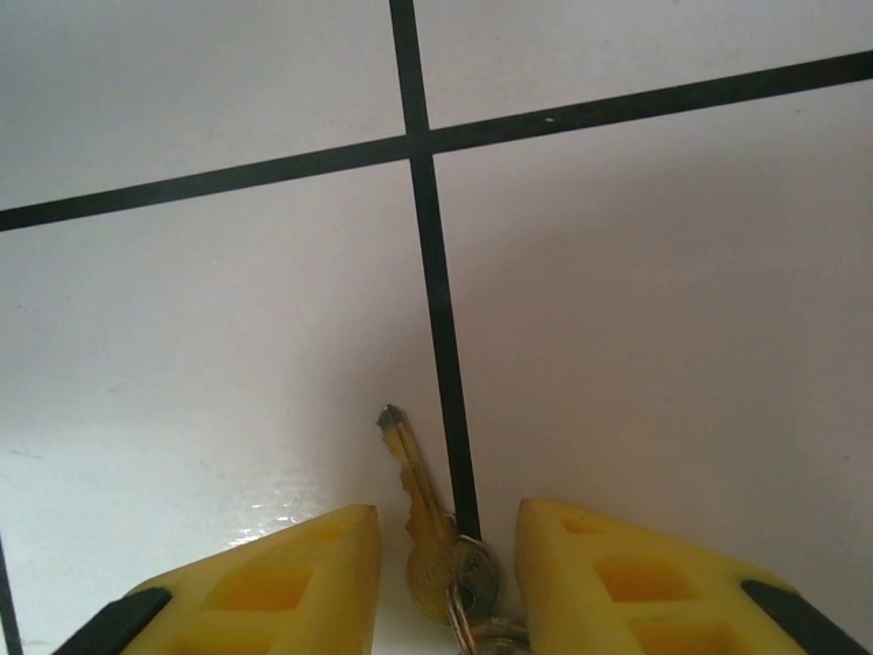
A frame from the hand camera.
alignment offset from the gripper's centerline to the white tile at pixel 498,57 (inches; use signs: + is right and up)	0.3, 2.9
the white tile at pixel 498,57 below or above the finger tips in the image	above
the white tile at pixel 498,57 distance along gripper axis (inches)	1.0
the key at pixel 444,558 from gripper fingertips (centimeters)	0.5
